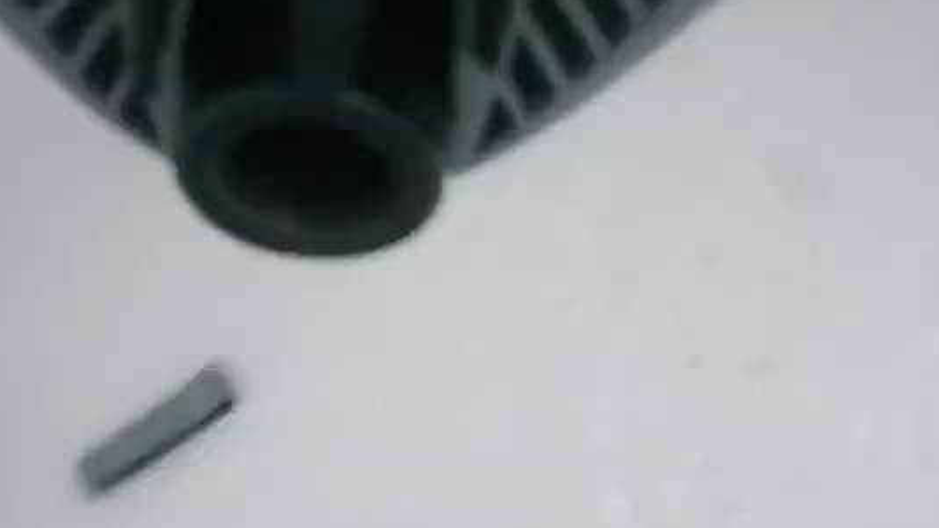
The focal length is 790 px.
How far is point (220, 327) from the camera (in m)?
0.246
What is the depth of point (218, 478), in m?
0.254
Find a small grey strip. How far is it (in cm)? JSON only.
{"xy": [158, 430], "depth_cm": 24.9}
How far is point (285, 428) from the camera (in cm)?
25.5
